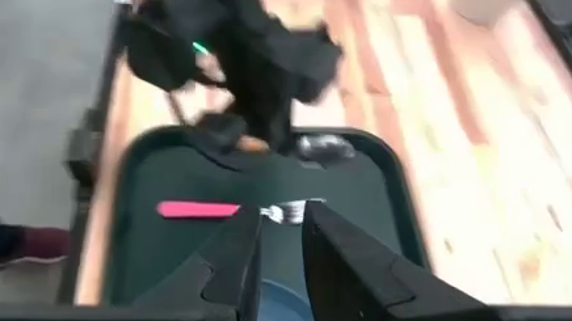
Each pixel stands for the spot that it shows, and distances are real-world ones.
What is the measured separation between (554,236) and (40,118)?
5.147 feet

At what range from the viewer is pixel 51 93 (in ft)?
5.111

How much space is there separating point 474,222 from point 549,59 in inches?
15.46

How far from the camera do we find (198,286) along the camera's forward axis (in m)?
0.063

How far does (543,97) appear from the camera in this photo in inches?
28.47

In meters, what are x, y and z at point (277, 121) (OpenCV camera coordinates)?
(-0.009, -0.038, 0.411)

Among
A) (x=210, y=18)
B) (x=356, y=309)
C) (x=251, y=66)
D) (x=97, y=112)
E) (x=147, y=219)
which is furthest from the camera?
(x=97, y=112)

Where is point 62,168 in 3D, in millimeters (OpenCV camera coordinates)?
(-774, 28, 1401)

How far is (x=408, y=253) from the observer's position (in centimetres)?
51.6

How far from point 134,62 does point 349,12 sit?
0.538 meters

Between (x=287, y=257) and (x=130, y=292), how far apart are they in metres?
0.177

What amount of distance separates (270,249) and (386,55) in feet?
1.305

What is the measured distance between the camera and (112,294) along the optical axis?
0.429 m

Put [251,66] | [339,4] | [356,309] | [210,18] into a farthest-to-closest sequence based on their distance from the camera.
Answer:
[339,4] > [251,66] > [210,18] > [356,309]

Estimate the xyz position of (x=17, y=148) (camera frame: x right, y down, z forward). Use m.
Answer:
(-0.948, -0.041, 1.411)

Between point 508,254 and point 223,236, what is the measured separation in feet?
1.827

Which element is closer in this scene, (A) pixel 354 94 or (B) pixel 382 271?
(B) pixel 382 271

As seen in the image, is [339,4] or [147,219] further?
[339,4]

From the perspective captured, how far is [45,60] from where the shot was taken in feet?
5.381

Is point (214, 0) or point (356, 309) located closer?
point (356, 309)

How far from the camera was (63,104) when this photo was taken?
1.541m

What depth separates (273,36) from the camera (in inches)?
14.67

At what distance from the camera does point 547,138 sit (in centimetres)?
67.4
